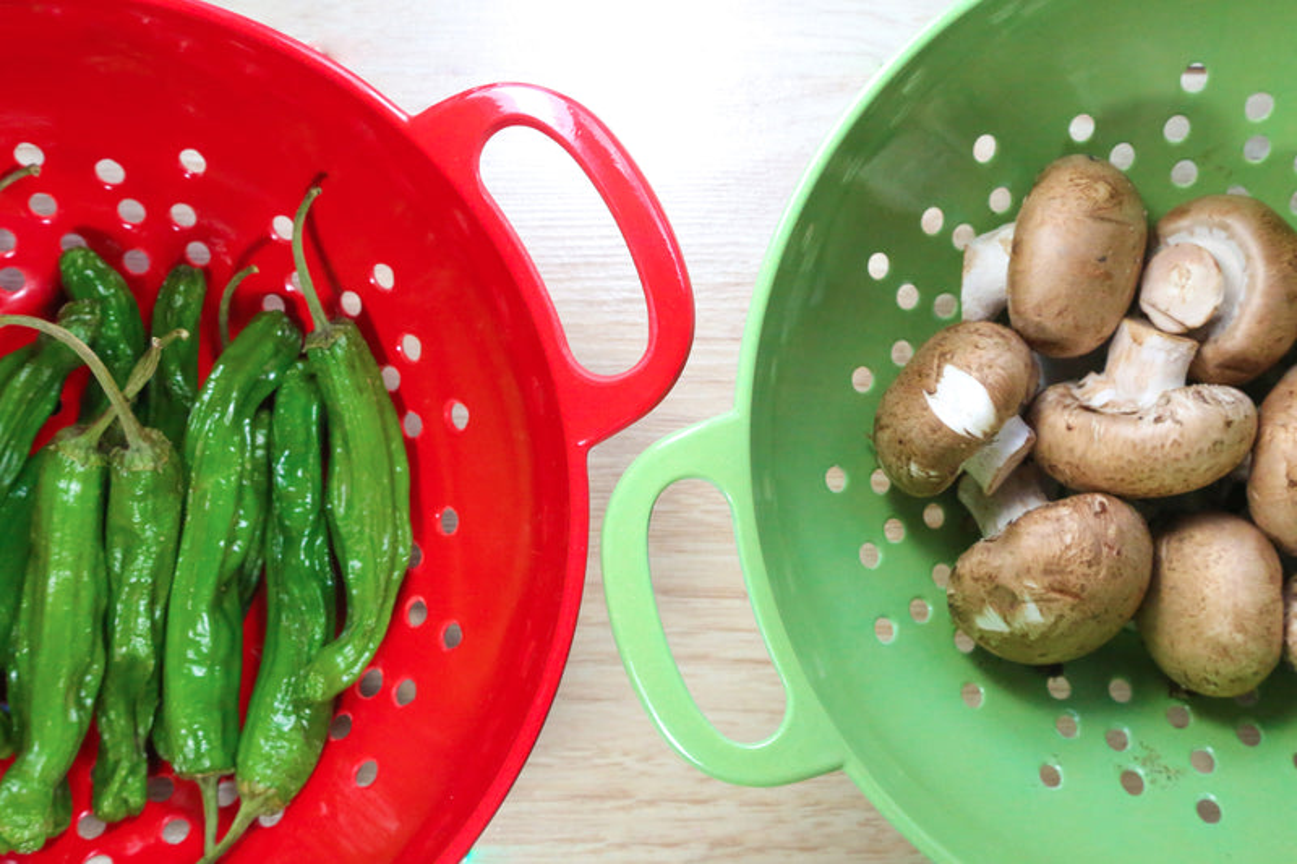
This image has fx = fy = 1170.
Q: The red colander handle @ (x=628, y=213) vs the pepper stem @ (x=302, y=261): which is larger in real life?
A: red colander handle
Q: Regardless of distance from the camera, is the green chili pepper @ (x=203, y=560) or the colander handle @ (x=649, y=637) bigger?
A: green chili pepper
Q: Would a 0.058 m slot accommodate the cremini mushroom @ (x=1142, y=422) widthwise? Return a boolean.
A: true
